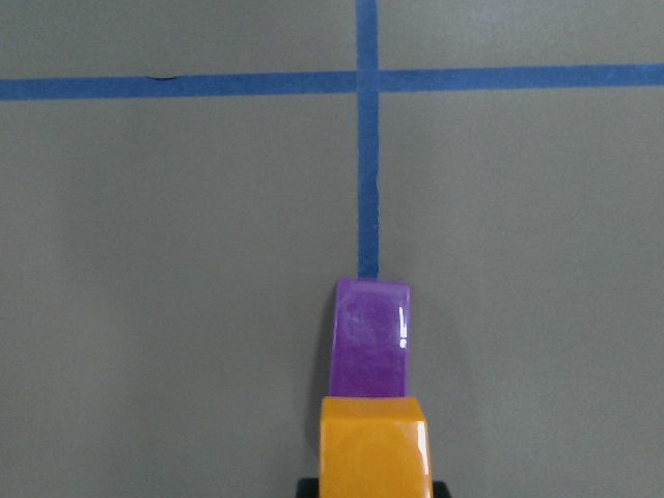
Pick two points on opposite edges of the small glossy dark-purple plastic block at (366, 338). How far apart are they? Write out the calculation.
Real span ≈ 3.0 cm
Endpoints: (333, 337), (408, 340)
Span in pixels = √((408 − 333)² + (340 − 337)²) = 75 px
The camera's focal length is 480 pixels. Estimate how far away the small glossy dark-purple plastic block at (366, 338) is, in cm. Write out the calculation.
Depth = focal length × real span ÷ span in pixels = 480 × 3.0 ÷ 75 = 19.2 cm
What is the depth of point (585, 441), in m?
0.222
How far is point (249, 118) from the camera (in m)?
0.225
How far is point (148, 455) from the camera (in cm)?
23.2
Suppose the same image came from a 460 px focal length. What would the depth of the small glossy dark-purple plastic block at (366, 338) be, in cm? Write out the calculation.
Depth = focal length × real span ÷ span in pixels = 460 × 3.0 ÷ 75 = 18.4 cm
